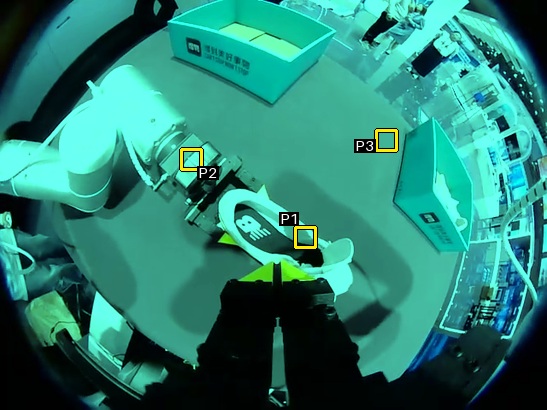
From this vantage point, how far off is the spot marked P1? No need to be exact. around 29 cm
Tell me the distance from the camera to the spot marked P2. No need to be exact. around 20 cm
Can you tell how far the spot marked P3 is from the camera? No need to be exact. around 47 cm
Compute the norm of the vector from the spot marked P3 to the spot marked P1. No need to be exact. around 42 cm
